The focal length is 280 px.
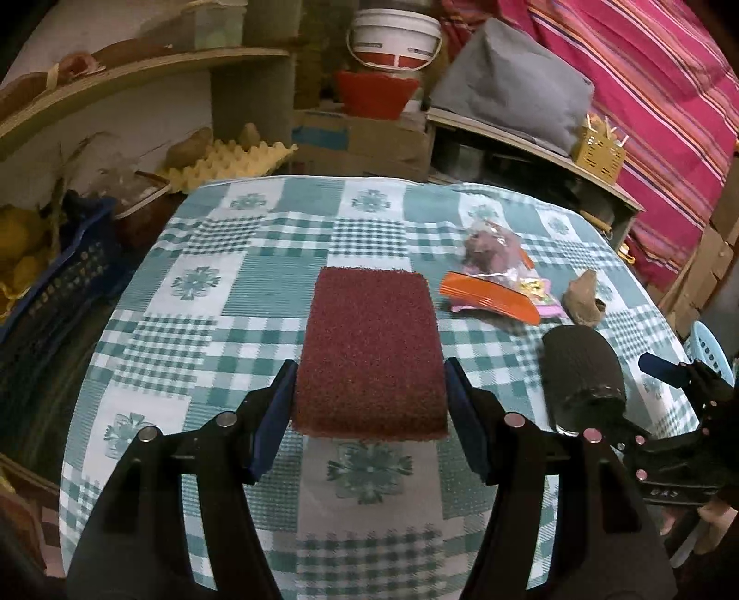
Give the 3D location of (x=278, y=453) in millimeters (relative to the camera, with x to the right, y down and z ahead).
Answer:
(-52, 91, 138)

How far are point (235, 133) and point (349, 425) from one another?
815 millimetres

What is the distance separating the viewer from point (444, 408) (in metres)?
0.101

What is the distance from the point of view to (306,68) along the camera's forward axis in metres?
0.606

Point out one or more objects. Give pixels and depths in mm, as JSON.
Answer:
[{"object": "checked tablecloth", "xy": [208, 286], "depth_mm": 220}]

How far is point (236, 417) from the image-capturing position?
0.236 feet

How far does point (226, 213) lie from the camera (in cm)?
30.3

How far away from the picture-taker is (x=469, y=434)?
7.9 centimetres

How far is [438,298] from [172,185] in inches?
22.33

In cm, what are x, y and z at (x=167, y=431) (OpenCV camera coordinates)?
(-12.7, 8.7, 13.0)

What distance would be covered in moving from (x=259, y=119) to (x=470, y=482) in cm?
80.6

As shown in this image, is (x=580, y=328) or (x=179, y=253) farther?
(x=179, y=253)

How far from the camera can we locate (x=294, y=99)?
60.3 centimetres

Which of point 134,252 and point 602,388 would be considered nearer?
point 602,388

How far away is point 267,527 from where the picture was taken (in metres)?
0.106

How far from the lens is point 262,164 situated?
541 millimetres

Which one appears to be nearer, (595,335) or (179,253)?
(595,335)

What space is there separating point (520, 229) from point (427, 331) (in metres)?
0.323
